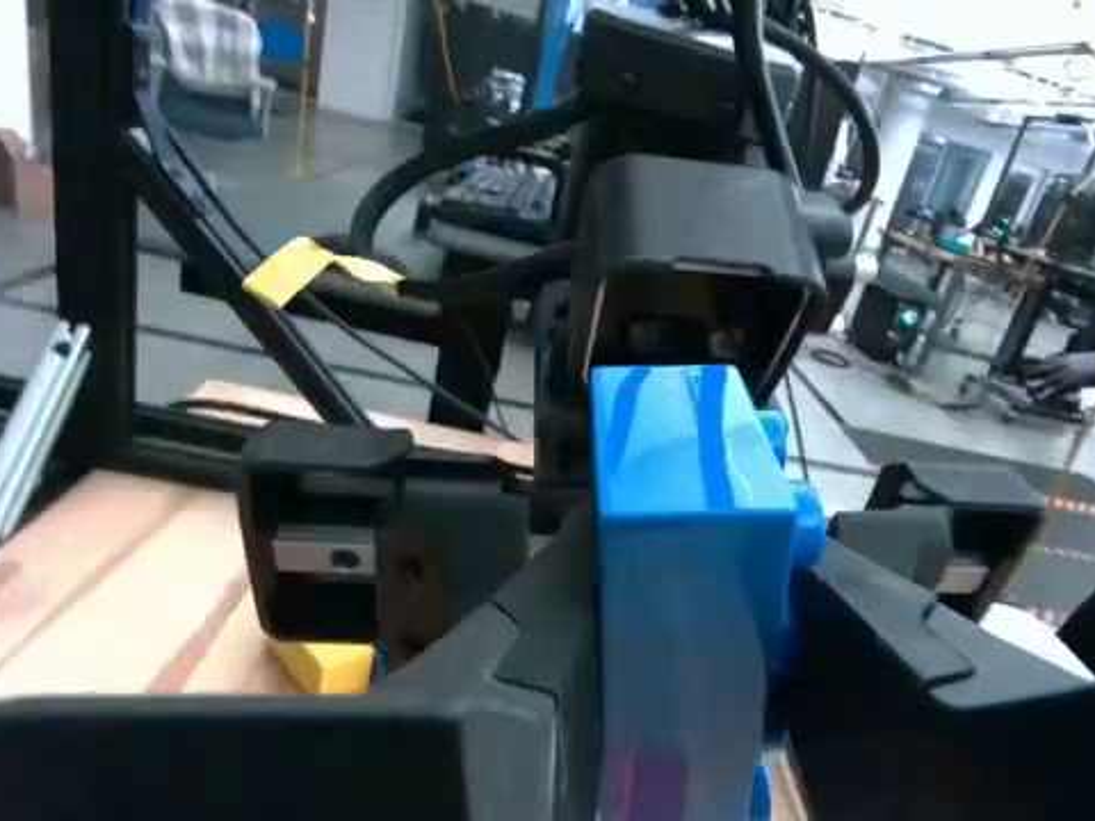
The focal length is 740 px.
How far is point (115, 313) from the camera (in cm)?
49.1
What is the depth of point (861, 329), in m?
4.946
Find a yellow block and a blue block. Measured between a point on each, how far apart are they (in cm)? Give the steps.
Yellow block: at (329, 669), depth ≈ 37.9 cm
Blue block: at (706, 521), depth ≈ 7.7 cm
Gap in the image plane ≈ 19.7 cm
Depth gap = 37.9 - 7.7 = 30.2 cm
Straight-line distance = sqrt(gap in the image plane^2 + depth gap^2) = sqrt(19.7^2 + 30.2^2) = 36.1 cm
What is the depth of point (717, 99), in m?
0.191
